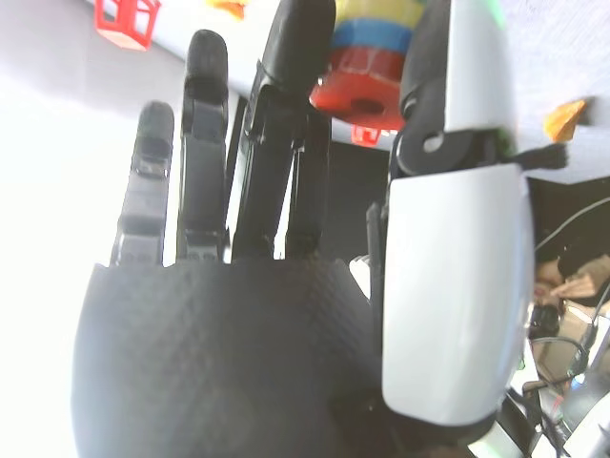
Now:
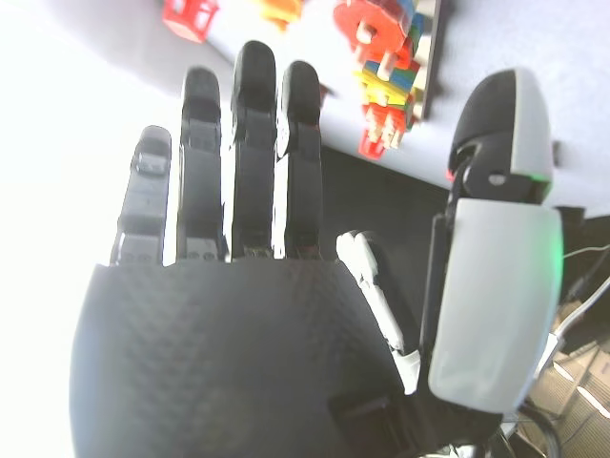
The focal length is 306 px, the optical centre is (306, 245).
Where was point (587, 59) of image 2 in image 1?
out of view
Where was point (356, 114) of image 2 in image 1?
hidden
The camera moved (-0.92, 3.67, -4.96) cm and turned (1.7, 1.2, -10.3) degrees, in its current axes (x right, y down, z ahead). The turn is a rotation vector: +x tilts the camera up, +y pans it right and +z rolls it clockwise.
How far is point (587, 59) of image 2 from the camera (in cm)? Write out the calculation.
Match in image 1: out of view, so can't triangulate
Depth by eye ~ 18.6 cm
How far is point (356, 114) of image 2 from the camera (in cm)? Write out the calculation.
Match in image 1: hidden, so can't triangulate
Depth by eye ~ 50.0 cm
